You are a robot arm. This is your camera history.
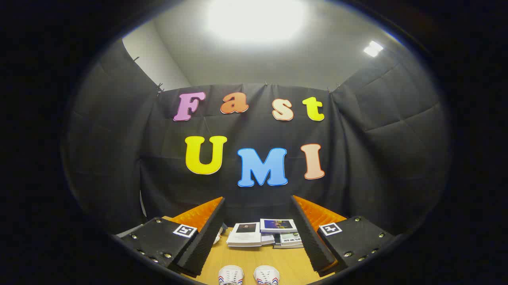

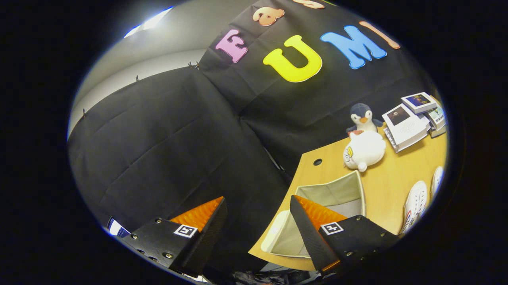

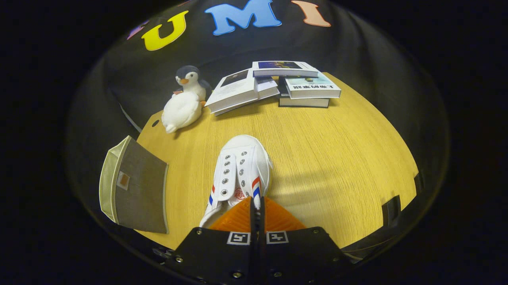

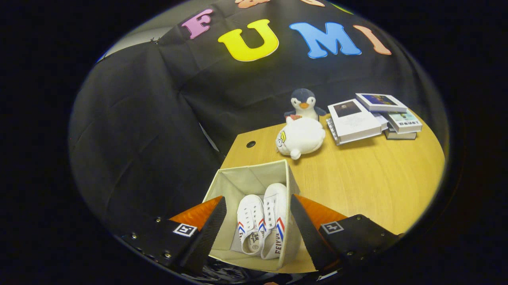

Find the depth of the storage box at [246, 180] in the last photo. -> 34.2 cm
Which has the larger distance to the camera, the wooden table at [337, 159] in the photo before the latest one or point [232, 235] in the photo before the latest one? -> the wooden table at [337, 159] in the photo before the latest one
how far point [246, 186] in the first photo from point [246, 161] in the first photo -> 20.7 cm
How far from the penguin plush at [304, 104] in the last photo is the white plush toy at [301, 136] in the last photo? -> 16.1 cm
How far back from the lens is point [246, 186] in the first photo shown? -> 87.4 cm
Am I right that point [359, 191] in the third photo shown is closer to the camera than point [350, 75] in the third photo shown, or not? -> yes
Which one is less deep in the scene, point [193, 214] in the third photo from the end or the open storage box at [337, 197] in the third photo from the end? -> point [193, 214] in the third photo from the end
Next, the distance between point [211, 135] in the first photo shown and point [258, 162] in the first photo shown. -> 42.8 cm
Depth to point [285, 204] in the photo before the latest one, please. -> 23.1 cm
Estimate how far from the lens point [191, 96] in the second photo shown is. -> 79.4 cm
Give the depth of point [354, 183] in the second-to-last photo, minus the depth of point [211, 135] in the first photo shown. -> -73.3 cm
